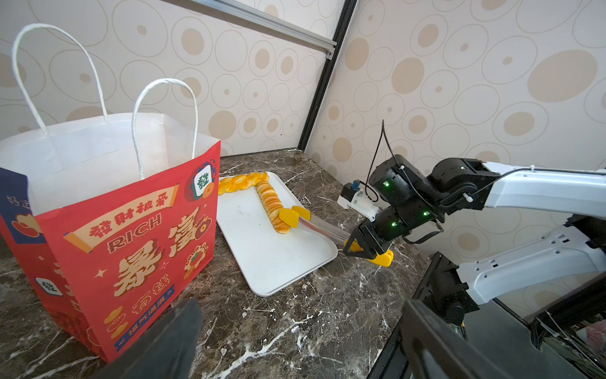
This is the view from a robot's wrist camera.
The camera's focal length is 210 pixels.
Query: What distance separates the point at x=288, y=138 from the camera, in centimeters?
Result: 101.6cm
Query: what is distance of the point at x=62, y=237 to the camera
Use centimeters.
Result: 17.8cm
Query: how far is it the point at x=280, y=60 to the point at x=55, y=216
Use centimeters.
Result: 74.8cm
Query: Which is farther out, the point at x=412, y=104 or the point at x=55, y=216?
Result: The point at x=412, y=104
